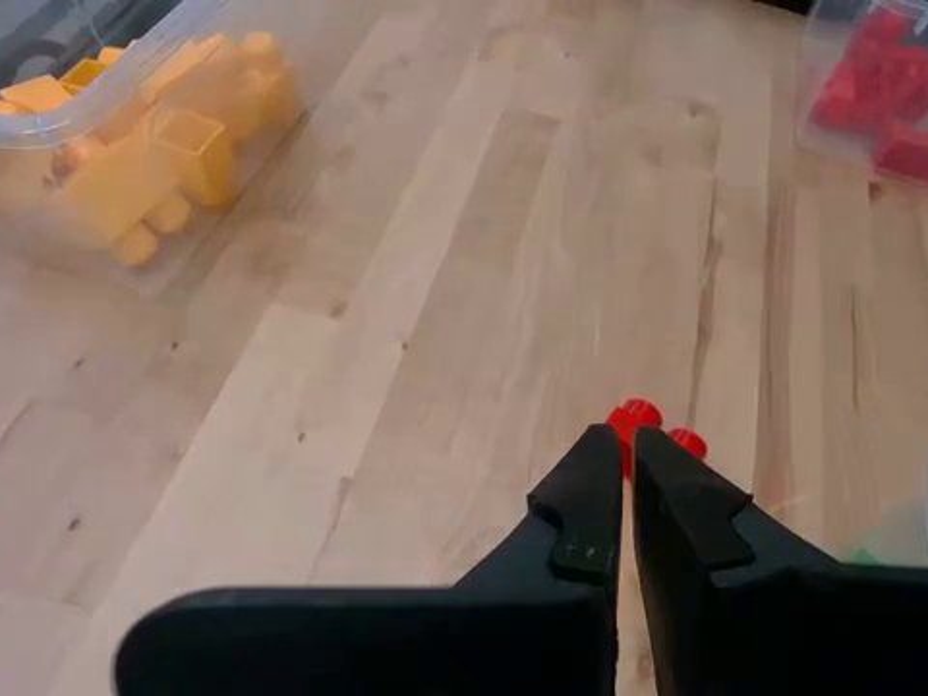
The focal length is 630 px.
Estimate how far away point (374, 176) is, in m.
0.48
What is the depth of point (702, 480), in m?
0.08
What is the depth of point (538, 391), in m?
0.41
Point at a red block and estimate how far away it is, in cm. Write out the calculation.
Pixel: (917, 155)
Edge pixels: (911, 179), (924, 134)
Size in pixels = sqrt((924 - 911)^2 + (179 - 134)^2) = 47 px
Real size: about 4.2 cm
Distance = focal length * real size / size in pixels = 630 * 4.2 / 47 = 56.3 cm
